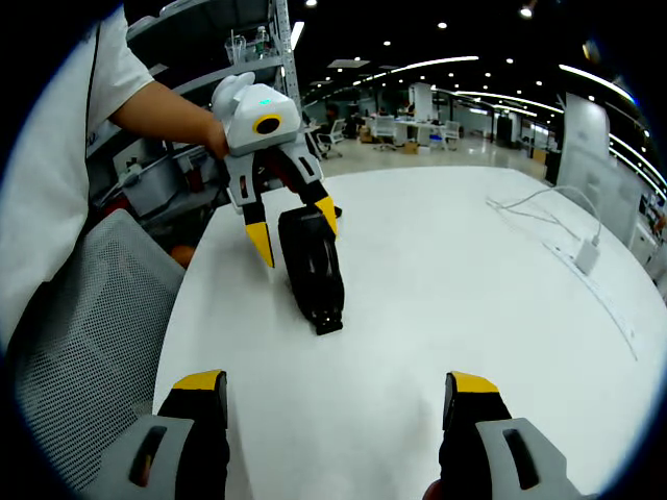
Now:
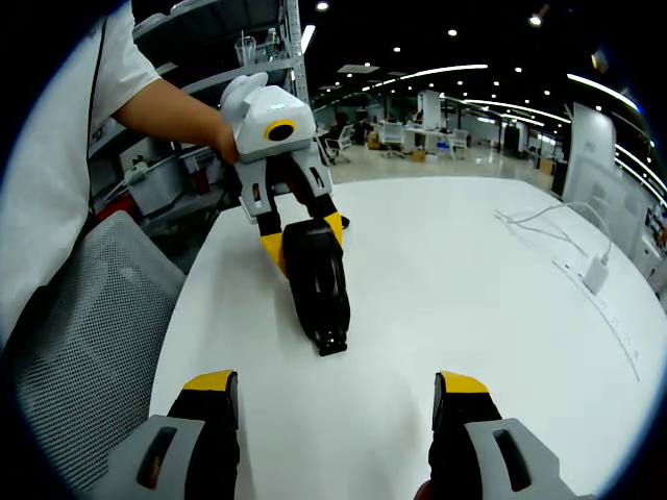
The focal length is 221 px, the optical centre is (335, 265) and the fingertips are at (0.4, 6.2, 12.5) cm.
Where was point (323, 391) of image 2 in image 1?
[321, 371]
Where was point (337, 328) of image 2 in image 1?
[333, 307]
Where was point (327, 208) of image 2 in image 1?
[318, 194]
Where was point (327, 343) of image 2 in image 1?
[323, 322]
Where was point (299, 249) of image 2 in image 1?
[293, 233]
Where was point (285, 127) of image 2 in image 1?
[271, 121]
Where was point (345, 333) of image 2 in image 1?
[340, 312]
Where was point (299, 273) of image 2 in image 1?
[294, 255]
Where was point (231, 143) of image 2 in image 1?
[222, 138]
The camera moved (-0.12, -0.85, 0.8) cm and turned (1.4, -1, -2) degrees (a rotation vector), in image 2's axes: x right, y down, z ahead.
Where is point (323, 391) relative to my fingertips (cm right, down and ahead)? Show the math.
Same point in image 1: (321, 371)
Lens distortion: too large to triangulate
Depth by eye ≈ 15.5 cm
Right of the camera ≈ -0.9 cm
Down from the camera ≈ 10.0 cm
Offset = (right, down, depth) - fingertips = (-0.9, 10.0, 15.5) - (0.4, 6.2, 12.5) = (-1.3, 3.8, 3.0) cm
Between the fingers? no
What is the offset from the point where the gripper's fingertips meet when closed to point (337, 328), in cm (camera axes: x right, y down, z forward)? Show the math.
Same point in image 1: (333, 307)
Lens distortion: too large to triangulate
Depth by eye ≈ 18.2 cm
Right of the camera = (x - centre x) * depth / focal length = (337 - 335) * 18.2 / 221 = 0.2 cm
Down from the camera = (y - centre y) * depth / focal length = (328 - 265) * 18.2 / 221 = 5.2 cm
Offset = (right, down, depth) - fingertips = (0.2, 5.2, 18.2) - (0.4, 6.2, 12.5) = (-0.2, -1.0, 5.7) cm
Between the fingers? no
